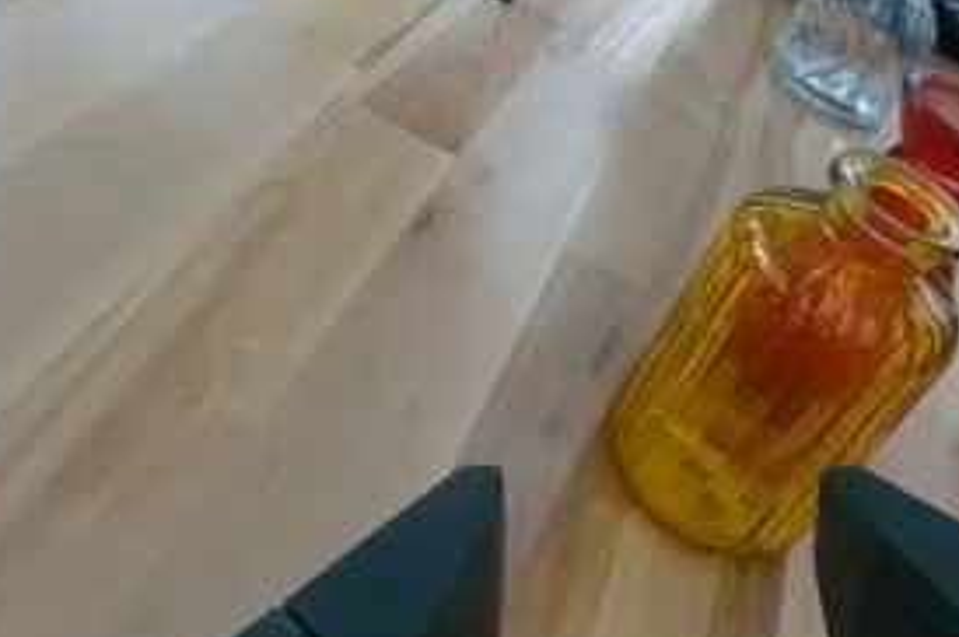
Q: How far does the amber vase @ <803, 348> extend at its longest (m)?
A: Approximately 0.101 m
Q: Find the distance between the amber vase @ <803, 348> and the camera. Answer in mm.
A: Approximately 249 mm
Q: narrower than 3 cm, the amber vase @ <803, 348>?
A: No
